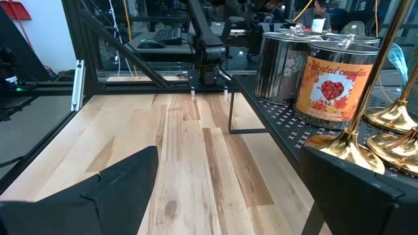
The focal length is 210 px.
1. Which of the spot at (134, 172) and the spot at (25, 210) is at the front, depth-wise?
The spot at (25, 210)
2. How far off is the spot at (27, 22) from the orange-labelled tin @ (333, 82)? A rough figure will do.
3742 millimeters
3. Which of the spot at (21, 138) or the orange-labelled tin @ (333, 82) is the shorter distance from the camera?
The orange-labelled tin @ (333, 82)
4. What depth would a depth sensor at the camera report for the spot at (355, 100)? A rough figure will do.
236 millimeters
5. Which is at a greater distance from the camera, the spot at (27, 22) or the spot at (404, 201)?
The spot at (27, 22)
